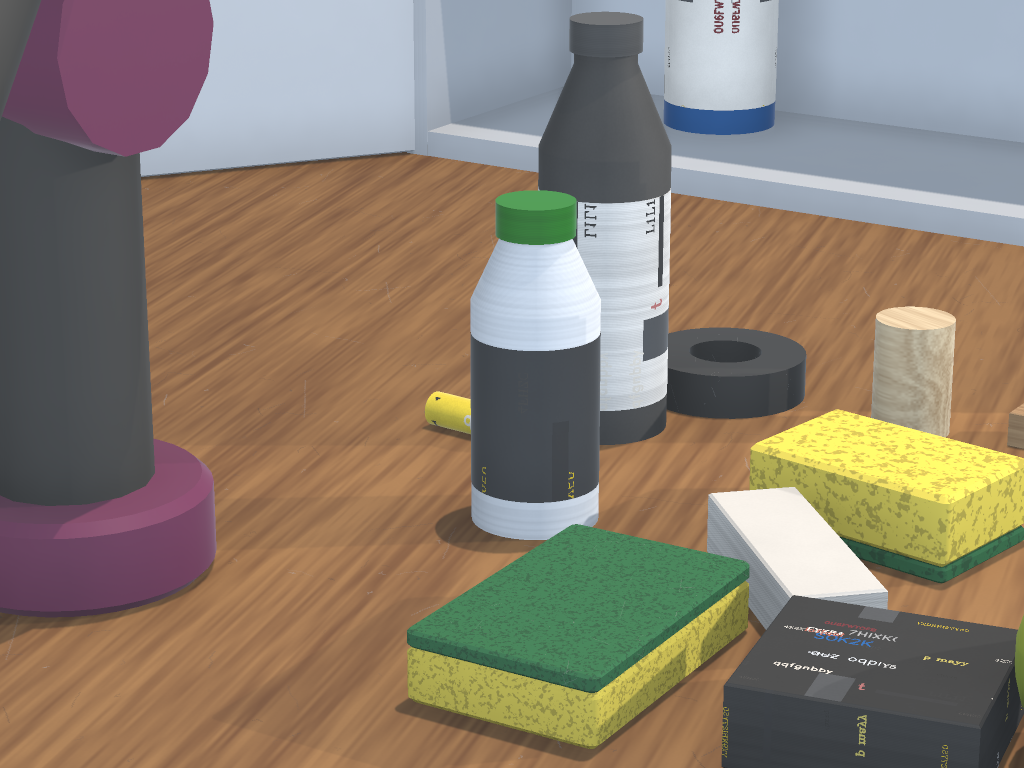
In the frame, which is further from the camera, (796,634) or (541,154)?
(541,154)

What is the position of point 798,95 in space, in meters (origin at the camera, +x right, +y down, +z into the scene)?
(0.179, -0.180, 1.587)

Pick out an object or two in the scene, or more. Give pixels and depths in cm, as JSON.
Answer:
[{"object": "bottle", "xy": [535, 374], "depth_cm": 93.6}]

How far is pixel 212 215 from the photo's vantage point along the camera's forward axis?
4.635 ft

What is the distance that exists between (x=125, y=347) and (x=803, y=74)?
0.781 meters

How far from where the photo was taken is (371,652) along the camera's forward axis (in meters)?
0.862

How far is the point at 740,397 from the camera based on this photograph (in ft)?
3.561

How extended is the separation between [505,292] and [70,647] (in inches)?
8.04

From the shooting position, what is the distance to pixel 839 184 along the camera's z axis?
4.649 feet

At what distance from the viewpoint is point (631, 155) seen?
3.349 ft

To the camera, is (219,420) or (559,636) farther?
(219,420)

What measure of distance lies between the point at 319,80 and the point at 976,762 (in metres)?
0.857

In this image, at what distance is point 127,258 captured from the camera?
0.883 m

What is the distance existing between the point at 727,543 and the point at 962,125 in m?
0.680

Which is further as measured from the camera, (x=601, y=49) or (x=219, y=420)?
(x=219, y=420)

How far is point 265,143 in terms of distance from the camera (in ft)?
4.958

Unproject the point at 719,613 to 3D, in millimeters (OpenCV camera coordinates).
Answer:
(70, 77, 853)

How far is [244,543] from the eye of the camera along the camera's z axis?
95.4cm
